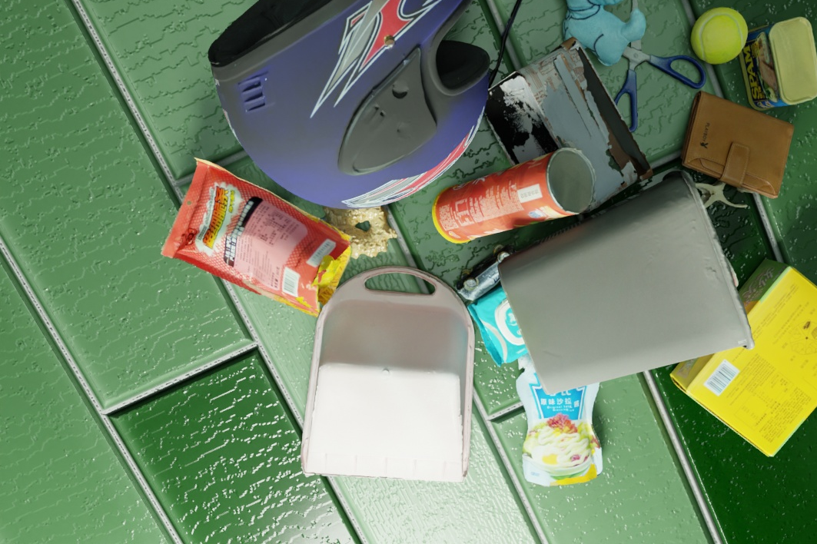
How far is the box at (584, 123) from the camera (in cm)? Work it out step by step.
Endpoints: (519, 69), (600, 206)
True size ≈ 18.6 cm
Apparent size = √((600 − 519)² + (206 − 69)²) = 159 px
Focal length ≈ 710 px
Depth = focal length × true size / apparent size = 710 × 18.6 / 159 = 83.1 cm
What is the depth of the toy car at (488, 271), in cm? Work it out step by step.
Endpoints: (458, 294), (512, 252)
True size ≈ 8.7 cm
Apparent size = √((512 − 458)² + (294 − 252)²) = 68 px
Depth = focal length × true size / apparent size = 710 × 8.7 / 68 = 90.8 cm
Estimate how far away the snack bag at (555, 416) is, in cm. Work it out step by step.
Endpoints: (528, 355), (534, 483)
True size ≈ 17.0 cm
Apparent size = √((534 − 528)² + (483 − 355)²) = 128 px
Depth = focal length × true size / apparent size = 710 × 17.0 / 128 = 94.3 cm
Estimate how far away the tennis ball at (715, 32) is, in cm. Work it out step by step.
Endpoints: (690, 35), (748, 35)
True size ≈ 6.9 cm
Apparent size = 748 − 690 = 58 px
Depth = focal length × true size / apparent size = 710 × 6.9 / 58 = 84.5 cm
